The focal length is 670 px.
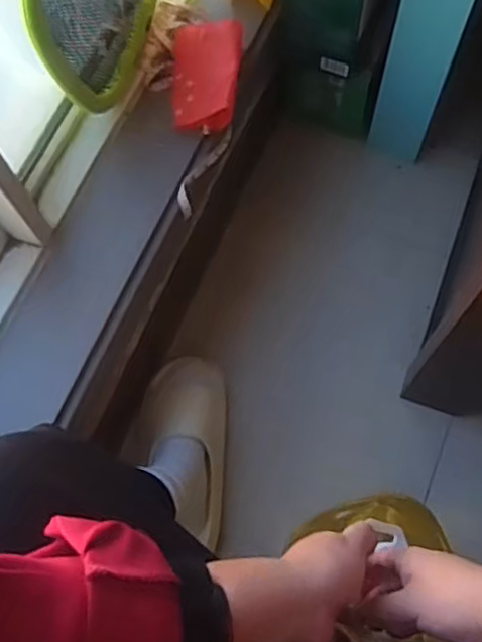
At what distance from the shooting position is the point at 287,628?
0.390 m

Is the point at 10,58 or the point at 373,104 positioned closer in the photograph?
the point at 10,58

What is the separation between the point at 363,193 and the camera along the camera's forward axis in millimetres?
1028

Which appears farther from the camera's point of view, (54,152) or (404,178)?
(404,178)

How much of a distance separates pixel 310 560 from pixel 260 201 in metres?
0.699

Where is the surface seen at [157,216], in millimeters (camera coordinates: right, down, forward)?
(-93, -118, 757)

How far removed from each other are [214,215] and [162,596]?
2.398ft

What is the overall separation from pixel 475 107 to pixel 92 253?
0.638 meters

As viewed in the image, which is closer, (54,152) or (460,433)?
(54,152)

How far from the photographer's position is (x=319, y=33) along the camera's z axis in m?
0.891

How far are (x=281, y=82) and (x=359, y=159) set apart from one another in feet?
0.550

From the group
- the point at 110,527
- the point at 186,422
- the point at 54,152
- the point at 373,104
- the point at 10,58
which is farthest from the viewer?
the point at 373,104

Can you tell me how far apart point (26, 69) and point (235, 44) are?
24.3cm

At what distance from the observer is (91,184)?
772mm

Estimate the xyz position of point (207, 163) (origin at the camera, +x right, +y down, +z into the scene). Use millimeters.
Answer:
(-40, -186, 792)

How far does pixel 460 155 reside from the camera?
40.35 inches

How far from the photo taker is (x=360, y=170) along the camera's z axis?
3.401 feet

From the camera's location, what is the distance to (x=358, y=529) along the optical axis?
463 millimetres

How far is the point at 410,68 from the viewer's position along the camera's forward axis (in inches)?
33.83

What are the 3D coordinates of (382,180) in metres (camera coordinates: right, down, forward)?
(0.218, -0.216, 1.026)

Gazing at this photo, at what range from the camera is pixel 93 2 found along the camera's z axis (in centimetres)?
70.7

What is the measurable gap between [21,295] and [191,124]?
0.899ft

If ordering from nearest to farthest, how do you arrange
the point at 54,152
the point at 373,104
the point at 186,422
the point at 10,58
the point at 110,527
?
the point at 110,527
the point at 10,58
the point at 54,152
the point at 186,422
the point at 373,104
